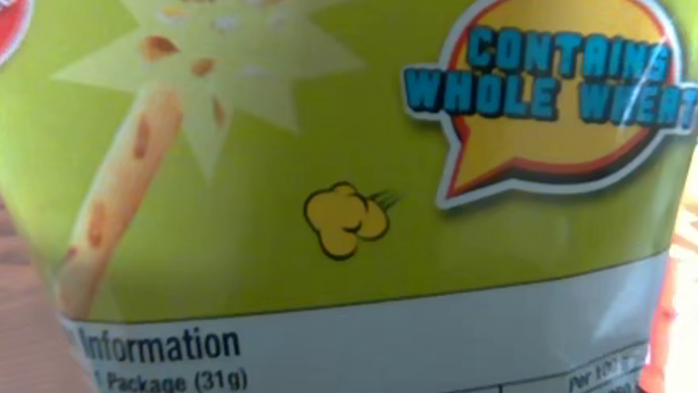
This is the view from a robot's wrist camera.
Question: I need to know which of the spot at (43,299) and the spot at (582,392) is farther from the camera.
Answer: The spot at (43,299).

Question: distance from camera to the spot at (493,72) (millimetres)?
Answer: 56 millimeters.

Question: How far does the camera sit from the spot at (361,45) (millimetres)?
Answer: 56 millimeters.

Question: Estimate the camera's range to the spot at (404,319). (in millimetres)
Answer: 60 millimeters.

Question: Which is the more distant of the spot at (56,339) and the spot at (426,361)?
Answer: The spot at (56,339).

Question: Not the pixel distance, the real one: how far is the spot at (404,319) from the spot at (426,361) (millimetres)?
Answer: 6 millimeters.

